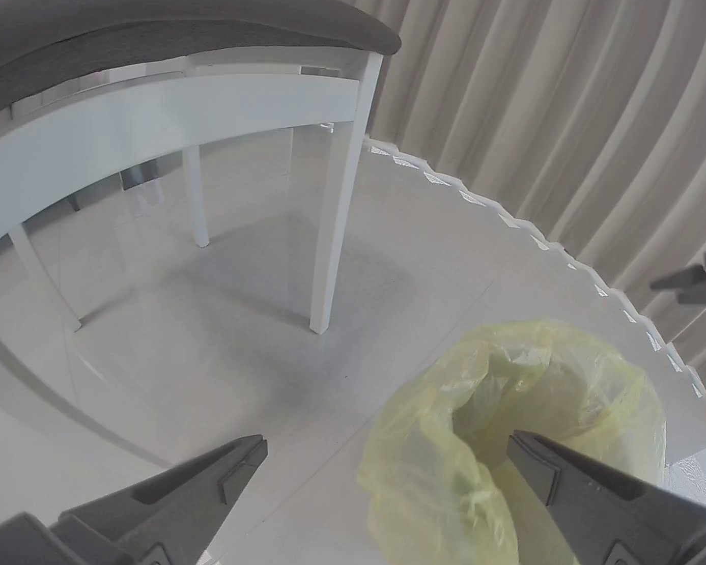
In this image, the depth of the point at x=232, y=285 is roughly 21 inches.
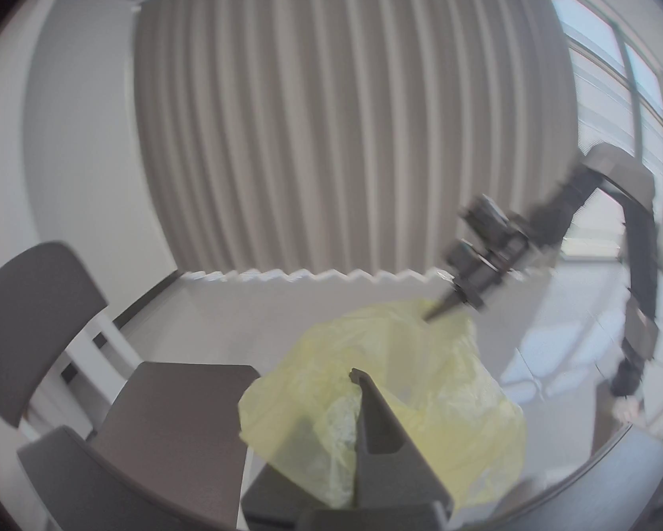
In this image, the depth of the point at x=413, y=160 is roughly 44 inches.
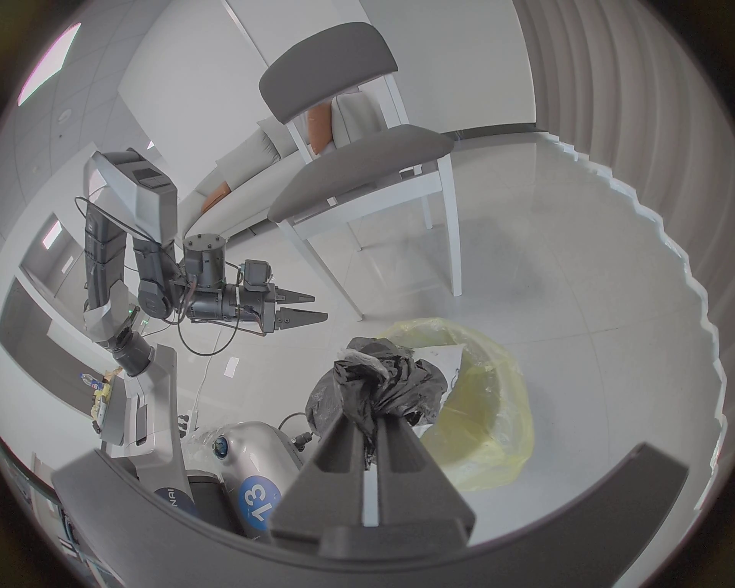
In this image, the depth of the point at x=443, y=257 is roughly 28 inches.
